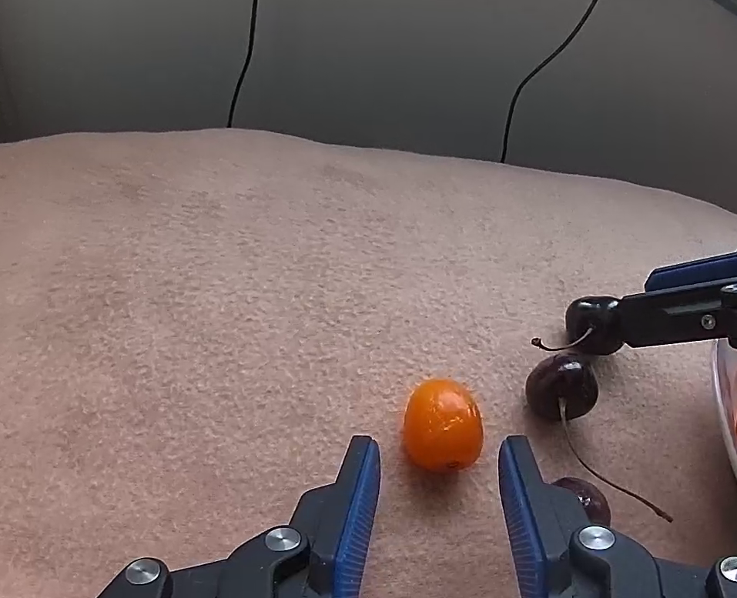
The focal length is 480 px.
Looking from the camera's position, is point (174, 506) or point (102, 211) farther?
point (102, 211)

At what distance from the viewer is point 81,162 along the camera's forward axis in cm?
21.0

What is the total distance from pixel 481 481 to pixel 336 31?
33.1 centimetres

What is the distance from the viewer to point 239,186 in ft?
0.694

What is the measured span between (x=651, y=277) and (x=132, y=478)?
206mm

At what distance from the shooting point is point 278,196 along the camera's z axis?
212mm

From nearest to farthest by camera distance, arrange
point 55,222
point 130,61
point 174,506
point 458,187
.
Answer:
point 174,506
point 55,222
point 458,187
point 130,61

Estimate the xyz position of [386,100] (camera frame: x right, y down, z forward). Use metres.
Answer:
(0.011, -0.166, 0.373)

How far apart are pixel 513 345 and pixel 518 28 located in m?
0.295

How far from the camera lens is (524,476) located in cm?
9.1

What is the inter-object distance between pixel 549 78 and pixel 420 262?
28.0cm

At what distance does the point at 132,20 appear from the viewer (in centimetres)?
29.4

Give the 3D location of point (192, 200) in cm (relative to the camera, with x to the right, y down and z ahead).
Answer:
(-8.0, -4.4, 20.0)

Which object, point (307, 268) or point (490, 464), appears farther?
point (307, 268)

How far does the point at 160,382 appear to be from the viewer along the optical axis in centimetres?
14.1

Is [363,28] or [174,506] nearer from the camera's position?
[174,506]

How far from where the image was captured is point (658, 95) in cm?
37.8

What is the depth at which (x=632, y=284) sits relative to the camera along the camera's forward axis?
8.55 inches

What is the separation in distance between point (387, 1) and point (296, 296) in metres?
0.266

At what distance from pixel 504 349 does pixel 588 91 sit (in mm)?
328

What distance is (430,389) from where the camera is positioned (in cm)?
13.8

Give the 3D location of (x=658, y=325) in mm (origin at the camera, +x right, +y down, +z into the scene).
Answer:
(99, 8, 140)

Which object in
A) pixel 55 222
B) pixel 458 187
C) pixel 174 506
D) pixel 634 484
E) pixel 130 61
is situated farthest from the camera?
pixel 130 61
